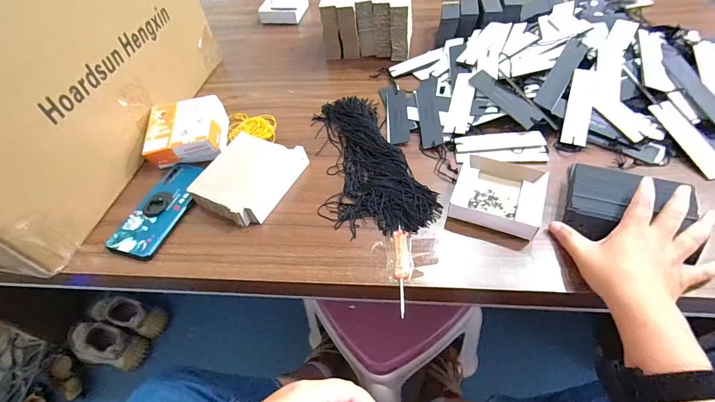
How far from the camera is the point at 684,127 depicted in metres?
0.493

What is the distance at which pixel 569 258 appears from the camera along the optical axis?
15.73 inches

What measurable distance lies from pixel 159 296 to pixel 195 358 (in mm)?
239

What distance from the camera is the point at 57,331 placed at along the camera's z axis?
113.5 cm

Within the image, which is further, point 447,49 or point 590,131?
point 447,49

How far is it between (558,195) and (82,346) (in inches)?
51.03

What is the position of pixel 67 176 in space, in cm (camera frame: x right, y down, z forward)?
(-37.4, -3.1, 44.8)

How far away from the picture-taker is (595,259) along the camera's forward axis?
1.201 ft

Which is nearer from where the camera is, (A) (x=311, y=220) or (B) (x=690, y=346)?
(B) (x=690, y=346)

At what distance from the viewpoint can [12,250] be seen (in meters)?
0.393

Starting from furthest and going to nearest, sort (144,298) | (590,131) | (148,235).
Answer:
(144,298)
(590,131)
(148,235)

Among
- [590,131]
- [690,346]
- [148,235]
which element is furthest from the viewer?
[590,131]

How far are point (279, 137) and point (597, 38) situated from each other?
0.543 m

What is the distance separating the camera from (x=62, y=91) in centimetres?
42.0

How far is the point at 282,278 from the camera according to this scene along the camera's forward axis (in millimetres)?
422

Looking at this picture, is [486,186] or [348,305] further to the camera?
[348,305]

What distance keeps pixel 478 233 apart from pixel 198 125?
0.430m

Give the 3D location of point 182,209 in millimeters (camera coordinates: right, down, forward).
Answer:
(-244, 12, 487)

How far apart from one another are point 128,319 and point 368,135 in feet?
3.547

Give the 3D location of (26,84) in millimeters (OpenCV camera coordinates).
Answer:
(-365, -128, 381)

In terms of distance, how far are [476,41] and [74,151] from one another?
2.131 feet

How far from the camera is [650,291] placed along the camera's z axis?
33.2cm

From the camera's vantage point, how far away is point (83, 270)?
0.447 metres
